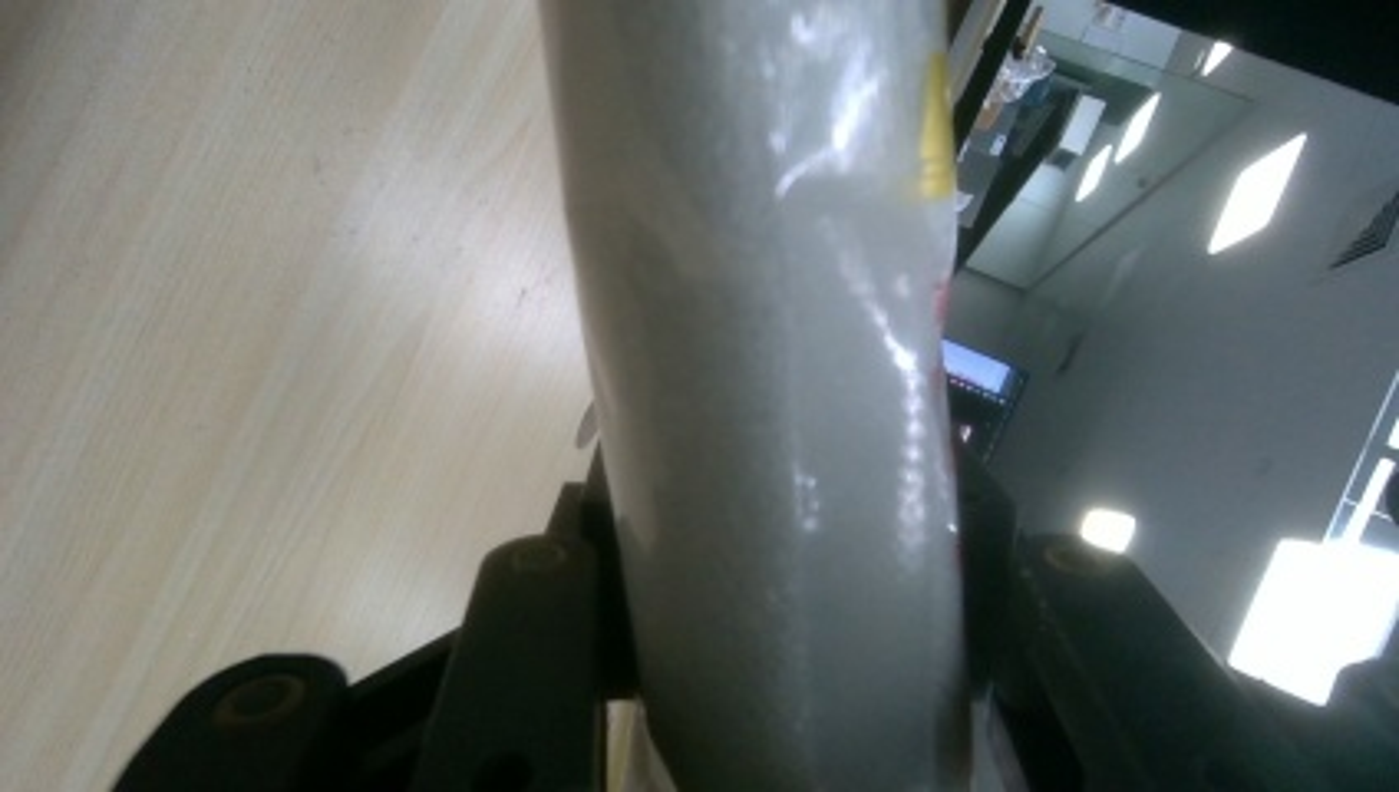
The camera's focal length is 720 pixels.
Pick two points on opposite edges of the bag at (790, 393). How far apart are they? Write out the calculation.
Actual size ≈ 3.1 cm
Opposite edges: (599, 404), (942, 386)
Size in the image = sqrt((942 - 599)^2 + (404 - 386)^2) = 343 px
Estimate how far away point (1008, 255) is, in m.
4.05
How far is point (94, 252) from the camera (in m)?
0.15
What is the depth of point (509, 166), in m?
0.29
